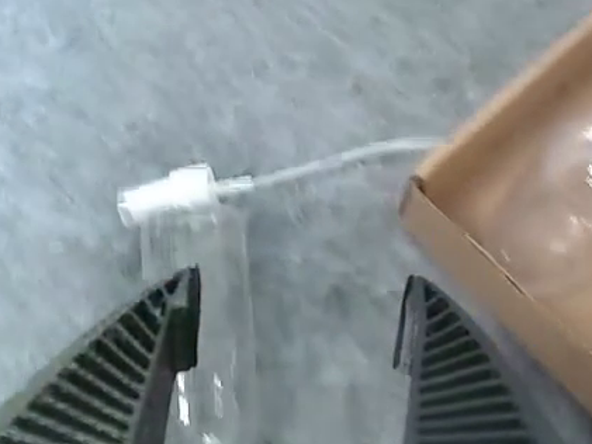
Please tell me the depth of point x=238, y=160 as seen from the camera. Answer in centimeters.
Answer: 29.4 cm.
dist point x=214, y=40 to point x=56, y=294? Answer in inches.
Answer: 5.8 in.
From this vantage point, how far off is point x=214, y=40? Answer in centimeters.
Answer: 31.8 cm.
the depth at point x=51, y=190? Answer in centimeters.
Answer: 29.6 cm.
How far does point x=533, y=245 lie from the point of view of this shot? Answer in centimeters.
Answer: 27.0 cm.
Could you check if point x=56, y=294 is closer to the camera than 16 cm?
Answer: No.
